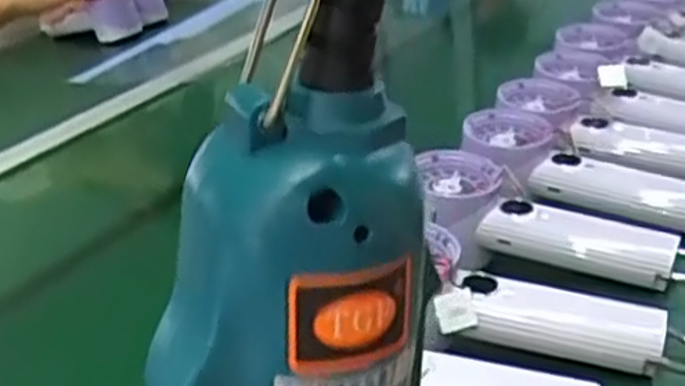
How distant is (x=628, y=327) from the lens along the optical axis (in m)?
0.469

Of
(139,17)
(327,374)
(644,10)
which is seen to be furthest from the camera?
(139,17)

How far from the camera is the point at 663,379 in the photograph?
18.03 inches

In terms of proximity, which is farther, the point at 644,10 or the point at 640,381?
the point at 644,10

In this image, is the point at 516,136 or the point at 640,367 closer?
the point at 640,367

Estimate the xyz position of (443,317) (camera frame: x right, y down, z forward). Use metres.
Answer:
(0.054, 0.067, 0.478)

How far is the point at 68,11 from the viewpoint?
131.4 cm

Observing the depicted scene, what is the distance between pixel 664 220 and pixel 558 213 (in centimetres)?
8.1

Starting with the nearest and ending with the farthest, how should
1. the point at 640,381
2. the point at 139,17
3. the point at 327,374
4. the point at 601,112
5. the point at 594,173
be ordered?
the point at 327,374 → the point at 640,381 → the point at 594,173 → the point at 601,112 → the point at 139,17

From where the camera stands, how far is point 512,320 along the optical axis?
474 millimetres

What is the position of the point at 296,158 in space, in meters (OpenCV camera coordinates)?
(-0.006, -0.005, 0.126)

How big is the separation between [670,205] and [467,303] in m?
0.198

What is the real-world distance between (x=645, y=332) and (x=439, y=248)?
0.121 metres

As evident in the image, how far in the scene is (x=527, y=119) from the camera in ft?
2.157

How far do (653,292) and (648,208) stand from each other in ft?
0.259

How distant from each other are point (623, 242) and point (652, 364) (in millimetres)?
99

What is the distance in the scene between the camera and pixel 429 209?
1.830 ft

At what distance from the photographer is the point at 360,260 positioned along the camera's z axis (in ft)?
0.411

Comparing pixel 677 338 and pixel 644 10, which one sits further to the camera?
pixel 644 10

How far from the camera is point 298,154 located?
12.6 centimetres

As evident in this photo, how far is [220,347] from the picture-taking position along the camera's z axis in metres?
0.129

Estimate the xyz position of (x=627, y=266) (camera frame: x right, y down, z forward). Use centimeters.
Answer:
(17.3, 4.4, 53.7)

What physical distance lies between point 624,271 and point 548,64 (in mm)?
283
